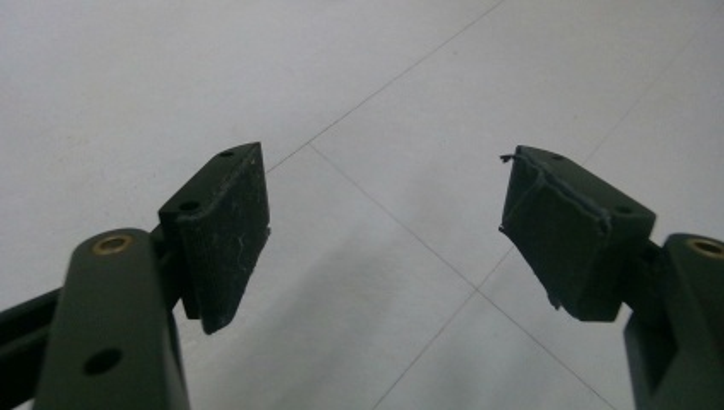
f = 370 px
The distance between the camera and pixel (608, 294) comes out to 7.9 cm.
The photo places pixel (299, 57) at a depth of 19.3 cm.
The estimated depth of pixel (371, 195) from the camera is 15.2 cm.
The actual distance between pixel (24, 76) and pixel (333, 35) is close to 15.7 cm.
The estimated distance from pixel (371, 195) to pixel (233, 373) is 8.1 cm.
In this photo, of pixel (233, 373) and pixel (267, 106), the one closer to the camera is pixel (233, 373).
